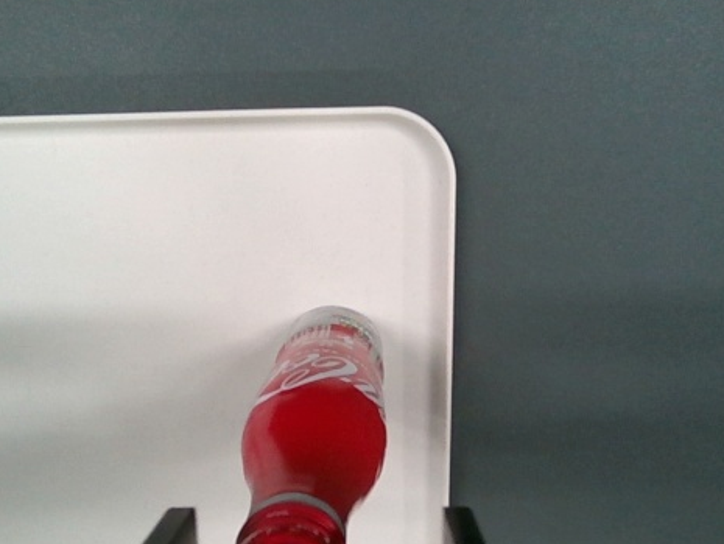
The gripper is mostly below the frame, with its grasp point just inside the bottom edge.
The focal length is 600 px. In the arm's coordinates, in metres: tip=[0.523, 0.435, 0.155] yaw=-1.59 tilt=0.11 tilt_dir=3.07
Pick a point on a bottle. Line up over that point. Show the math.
Bottle: at (313, 435)
Going straight down, the gripper lands at: (312, 532)
Gap right in the picture: about -0.001 m
Gap up in the picture: about 0.011 m
Picture right, in the arm's axes = (cos(yaw), sin(yaw)) = (cos(-1.59), sin(-1.59)) = (-0.019, -1.000)
Picture up, in the arm's axes = (-sin(yaw), cos(yaw)) = (1.000, -0.019)
Move = gap right * picture right + gap up * picture up = -0.001 * (-0.019, -1.000) + 0.011 * (1.000, -0.019) = (0.011, 0.001) m
Target = tip + move = (0.523, 0.435) + (0.011, 0.001) = (0.534, 0.436) m
Length of the move = sqrt(0.011^2 + 0.001^2) = 0.011 m
Lined up before the move (within 0.02 m)? 0.011 < 0.02, so yes
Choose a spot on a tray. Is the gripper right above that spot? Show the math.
Tray: at (78, 287)
Going straight down, the gripper lands at: (312, 532)
Gap right in the picture: about -0.132 m
Gap up in the picture: about 0.037 m
Picture right, in the arm's axes = (cos(yaw), sin(yaw)) = (cos(-1.59), sin(-1.59)) = (-0.019, -1.000)
Picture up, in the arm's axes = (-sin(yaw), cos(yaw)) = (1.000, -0.019)
Move = gap right * picture right + gap up * picture up = -0.132 * (-0.019, -1.000) + 0.037 * (1.000, -0.019) = (0.040, 0.131) m
Target = tip + move = (0.523, 0.435) + (0.040, 0.131) = (0.563, 0.566) m
Length of the move = sqrt(0.040^2 + 0.131^2) = 0.137 m
Lined up (within 0.02 m)? 0.137 >= 0.02, so no
